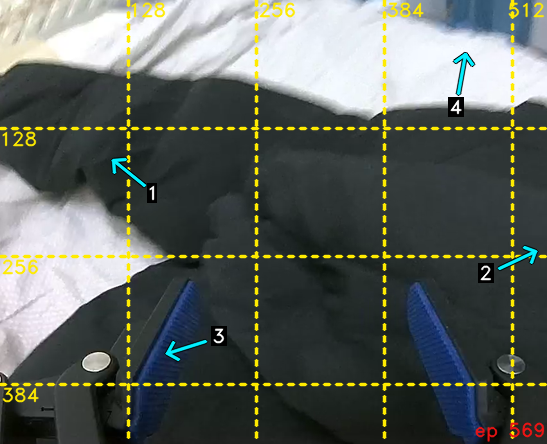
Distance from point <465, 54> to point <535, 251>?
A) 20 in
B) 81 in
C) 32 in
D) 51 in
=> A)
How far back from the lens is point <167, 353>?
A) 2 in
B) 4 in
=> B)
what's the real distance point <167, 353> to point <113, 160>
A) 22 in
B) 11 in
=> B)
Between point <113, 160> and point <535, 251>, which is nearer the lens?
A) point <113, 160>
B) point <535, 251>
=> B)
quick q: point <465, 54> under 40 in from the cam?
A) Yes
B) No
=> A)
